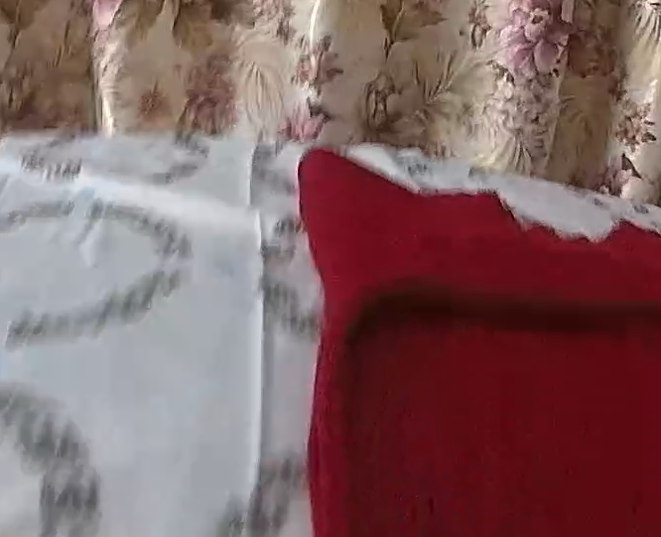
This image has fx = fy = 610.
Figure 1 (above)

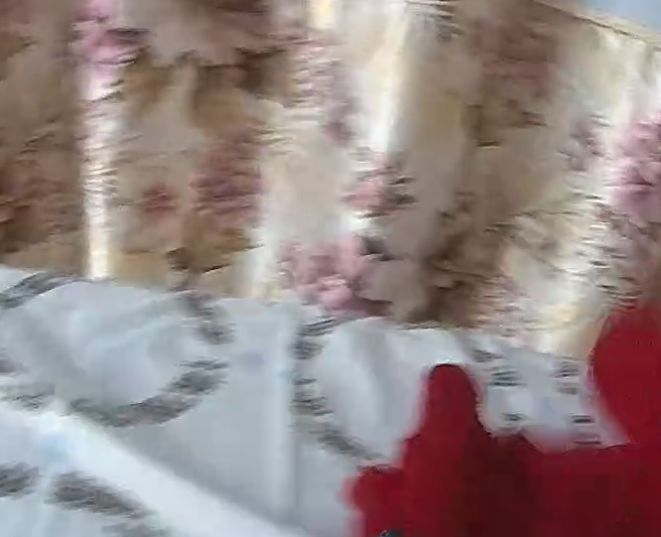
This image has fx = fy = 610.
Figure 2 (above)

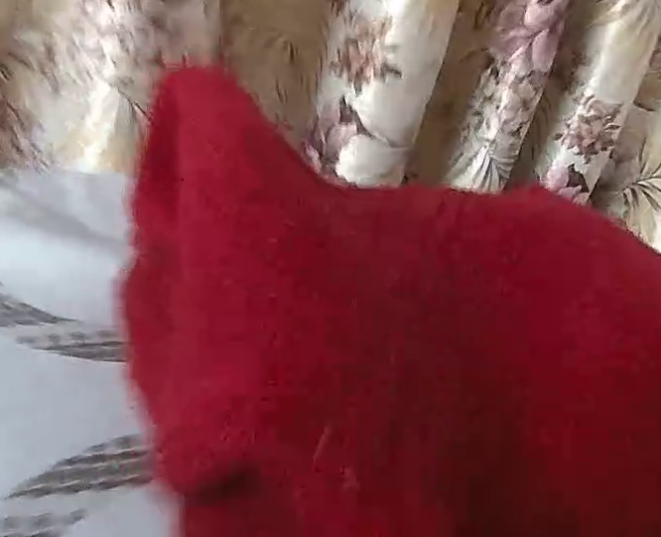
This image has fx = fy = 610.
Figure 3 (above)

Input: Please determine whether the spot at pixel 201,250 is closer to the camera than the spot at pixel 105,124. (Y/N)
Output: Y.
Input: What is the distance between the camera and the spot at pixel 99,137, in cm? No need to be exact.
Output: 40 centimeters.
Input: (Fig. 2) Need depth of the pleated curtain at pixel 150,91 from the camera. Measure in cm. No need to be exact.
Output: 49 centimeters.
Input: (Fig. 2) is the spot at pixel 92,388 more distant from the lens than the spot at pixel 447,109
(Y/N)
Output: N.
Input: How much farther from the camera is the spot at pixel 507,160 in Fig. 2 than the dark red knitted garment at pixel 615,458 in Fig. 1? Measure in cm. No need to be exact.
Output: 32 centimeters.
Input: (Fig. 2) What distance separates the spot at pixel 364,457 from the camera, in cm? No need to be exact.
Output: 32 centimeters.
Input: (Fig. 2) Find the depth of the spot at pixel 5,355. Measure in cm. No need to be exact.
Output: 31 centimeters.
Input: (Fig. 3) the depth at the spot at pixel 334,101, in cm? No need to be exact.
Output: 47 centimeters.
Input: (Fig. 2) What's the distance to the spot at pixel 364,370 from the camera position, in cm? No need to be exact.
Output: 38 centimeters.
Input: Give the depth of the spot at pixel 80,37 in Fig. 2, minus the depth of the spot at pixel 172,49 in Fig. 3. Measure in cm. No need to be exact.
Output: 9 centimeters.
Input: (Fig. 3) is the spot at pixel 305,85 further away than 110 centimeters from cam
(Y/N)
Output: N.
